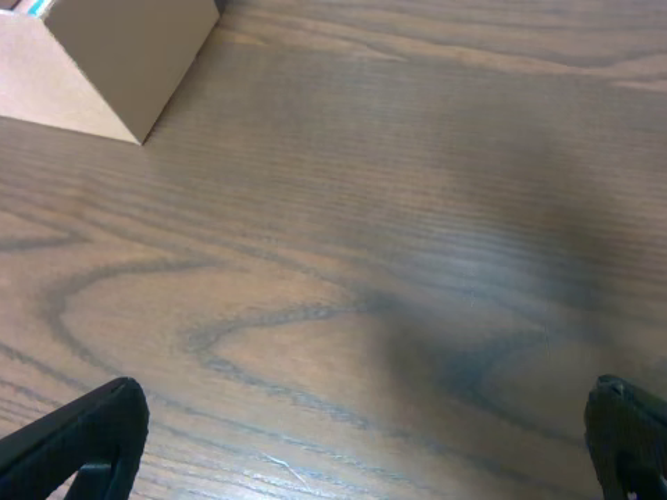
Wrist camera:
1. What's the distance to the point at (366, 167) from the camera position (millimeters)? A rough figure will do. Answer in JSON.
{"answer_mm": 284}
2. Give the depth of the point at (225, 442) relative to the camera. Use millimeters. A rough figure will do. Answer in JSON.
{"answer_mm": 225}
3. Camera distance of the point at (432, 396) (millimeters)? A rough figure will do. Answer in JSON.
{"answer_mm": 221}
